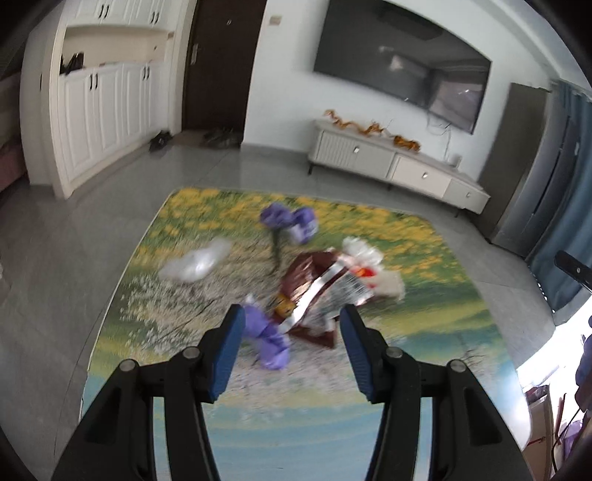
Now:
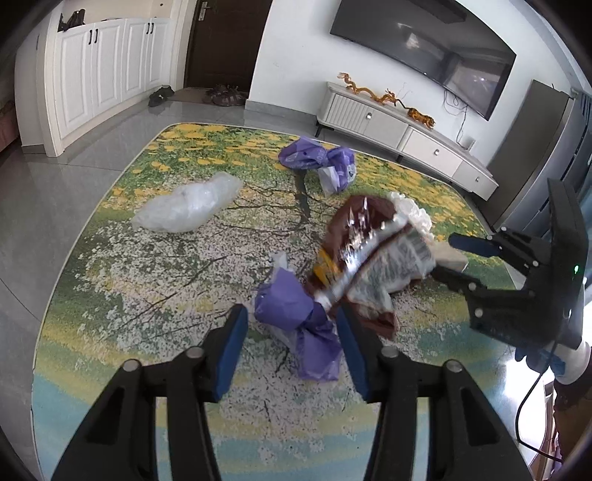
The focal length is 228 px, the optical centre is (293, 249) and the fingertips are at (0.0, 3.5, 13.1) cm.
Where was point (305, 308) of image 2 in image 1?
[262, 325]
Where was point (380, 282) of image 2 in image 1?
[325, 312]
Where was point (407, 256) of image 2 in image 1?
[343, 292]
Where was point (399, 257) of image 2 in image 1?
[338, 293]
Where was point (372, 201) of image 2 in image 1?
[315, 257]
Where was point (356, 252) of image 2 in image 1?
[305, 294]
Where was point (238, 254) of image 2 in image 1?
[230, 294]
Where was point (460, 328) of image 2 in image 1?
[406, 339]
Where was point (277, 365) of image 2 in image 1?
[253, 361]
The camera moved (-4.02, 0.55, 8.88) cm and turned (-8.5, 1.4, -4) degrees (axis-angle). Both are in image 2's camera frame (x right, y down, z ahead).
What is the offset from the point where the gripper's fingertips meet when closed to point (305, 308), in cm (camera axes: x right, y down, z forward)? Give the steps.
Match in image 1: (262, 325)
Lens distortion: small
Corrected for the turn = (262, 325) rotated by (8.5, -1.4, 4) degrees = (254, 287)
Parallax in x = 254 - 305 = -51 px
Pixels from centre = 254 - 293 = -39 px
Depth = (focal length * move right - pixels from centre * move ahead) / parallax = (228 * (-4.02) - (-39) * 8.88) / (-51) = (-916.56 - (-346.32)) / (-51) = -570.24 / (-51) = 11.2 cm
Right of the camera = (x - centre x) * depth / focal length = (305 - 293) * 11.2 / 228 = 0.6 cm
Down from the camera = (y - centre y) * depth / focal length = (308 - 249) * 11.2 / 228 = 2.9 cm
Offset = (right, down, depth) - fingertips = (0.6, 2.9, 11.2) - (0.0, 3.5, 13.1) = (0.6, -0.6, -1.9) cm
Between the fingers? yes
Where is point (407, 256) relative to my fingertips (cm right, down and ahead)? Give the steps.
Match in image 1: (343, 292)
Lens distortion: too large to triangulate
Estimated depth ≈ 16.2 cm
Right of the camera ≈ 8.9 cm
Down from the camera ≈ 0.5 cm
Offset = (right, down, depth) - fingertips = (8.9, 0.5, 16.2) - (0.0, 3.5, 13.1) = (8.9, -3.0, 3.1) cm
Between the fingers? no
